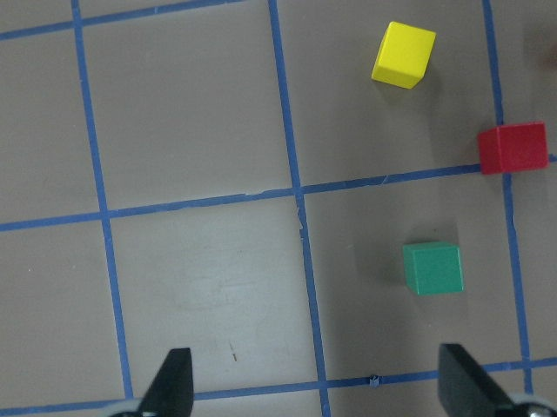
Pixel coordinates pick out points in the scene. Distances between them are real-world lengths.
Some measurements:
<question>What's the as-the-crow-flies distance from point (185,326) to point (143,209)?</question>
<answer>152 millimetres</answer>
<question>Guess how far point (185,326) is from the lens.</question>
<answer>Around 496 millimetres.</answer>
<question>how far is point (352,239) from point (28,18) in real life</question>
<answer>480 millimetres</answer>
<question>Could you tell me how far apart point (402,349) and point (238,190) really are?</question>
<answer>Looks like 273 millimetres.</answer>
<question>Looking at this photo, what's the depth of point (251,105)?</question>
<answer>It's roughly 482 millimetres from the lens.</answer>
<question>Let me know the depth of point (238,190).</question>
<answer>It's about 486 millimetres away.</answer>
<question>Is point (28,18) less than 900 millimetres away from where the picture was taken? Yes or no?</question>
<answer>Yes</answer>
